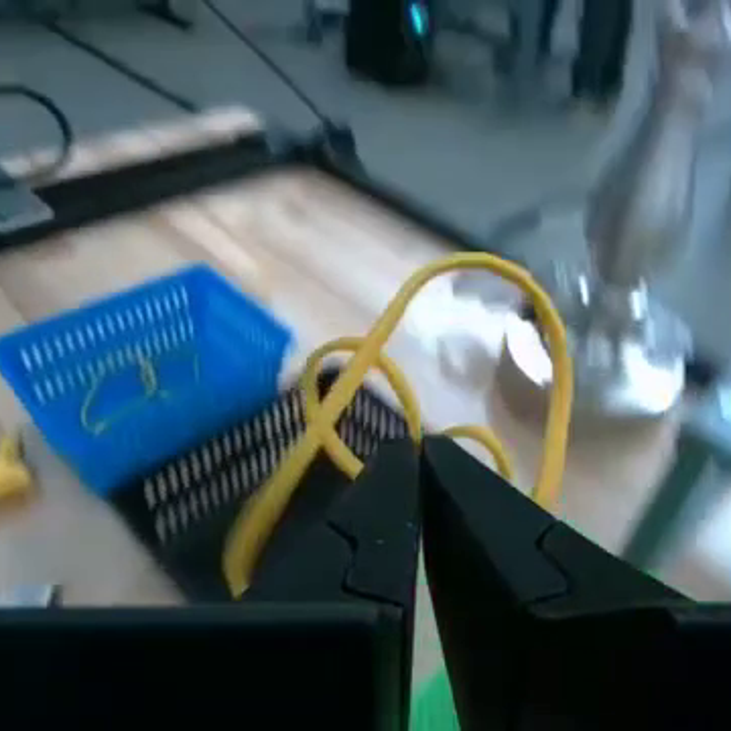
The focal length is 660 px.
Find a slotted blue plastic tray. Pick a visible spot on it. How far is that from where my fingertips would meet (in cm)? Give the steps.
Where the fingertips would meet: at (432, 472), depth ≈ 10.9 cm
Slotted blue plastic tray: at (135, 374), depth ≈ 45.6 cm
Forward = object depth − fingertip depth = 45.6 − 10.9 = 34.7 cm
Right of the fingertips ≈ -17.2 cm
Down from the fingertips ≈ -0.8 cm
Distance = √(forward² + right² + down²) = √(34.7² + (-17.2)² + (-0.8)²) = 38.7 cm
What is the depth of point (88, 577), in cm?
34.0
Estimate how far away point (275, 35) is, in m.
4.029
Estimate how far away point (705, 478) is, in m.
0.270
